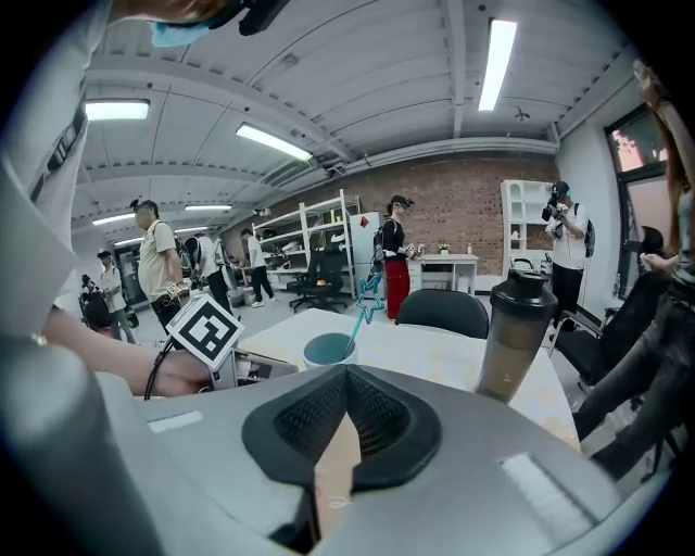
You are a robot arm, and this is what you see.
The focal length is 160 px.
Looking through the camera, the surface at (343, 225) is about 2.94 metres away.
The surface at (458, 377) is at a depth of 0.26 metres.
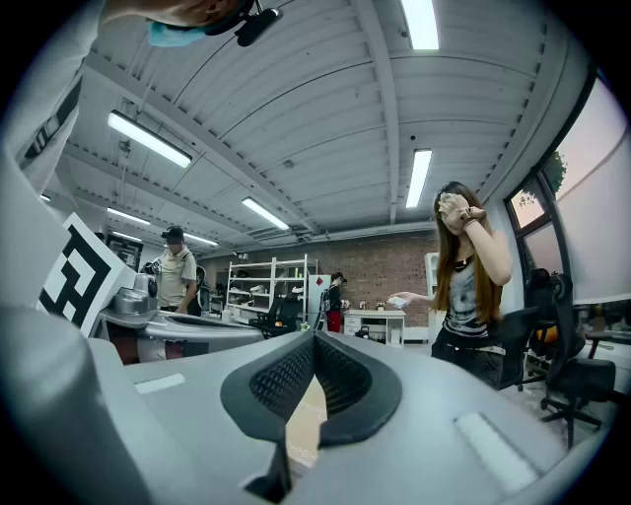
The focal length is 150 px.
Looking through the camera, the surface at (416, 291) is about 2.77 metres away.
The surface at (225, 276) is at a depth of 5.08 metres.
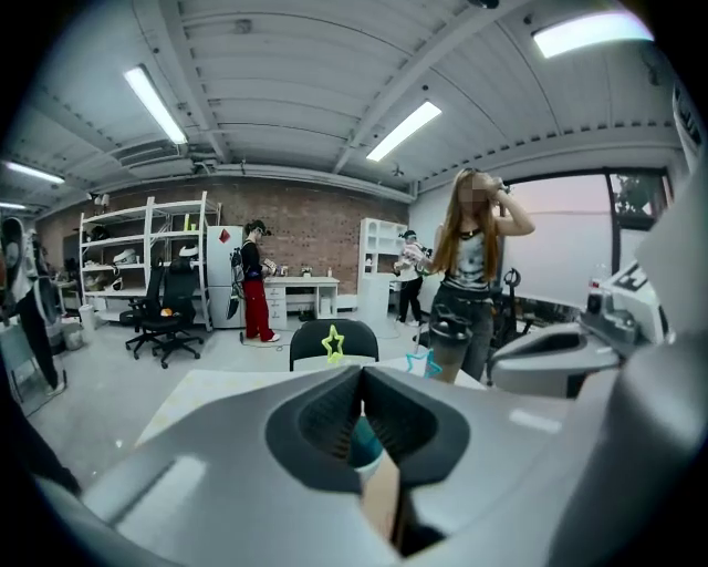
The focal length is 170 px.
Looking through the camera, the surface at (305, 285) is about 2.46 metres away.
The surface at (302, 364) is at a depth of 1.49 metres.
